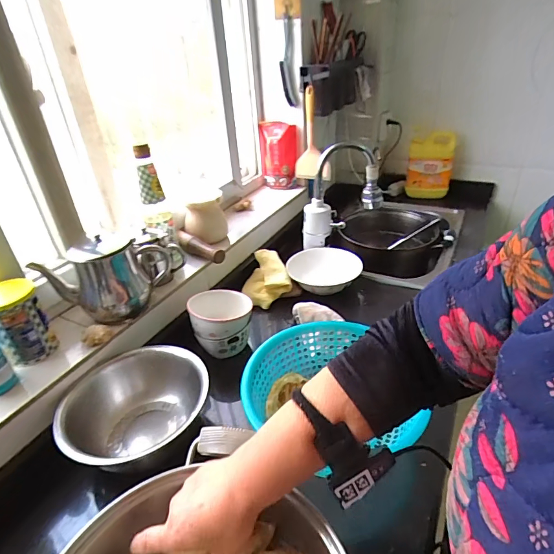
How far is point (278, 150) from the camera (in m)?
1.134
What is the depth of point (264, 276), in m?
0.860
